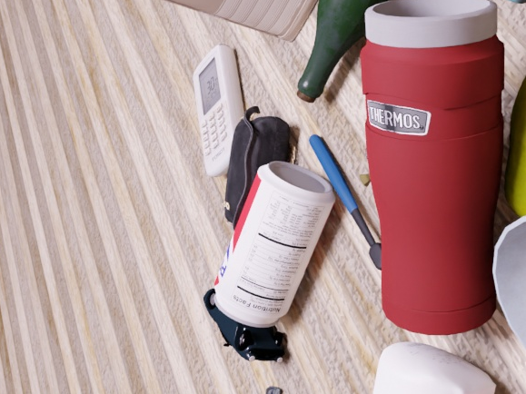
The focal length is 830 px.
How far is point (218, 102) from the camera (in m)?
0.861
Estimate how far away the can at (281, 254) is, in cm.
72.2
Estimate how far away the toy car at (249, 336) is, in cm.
76.9
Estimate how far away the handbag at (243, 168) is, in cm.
78.5
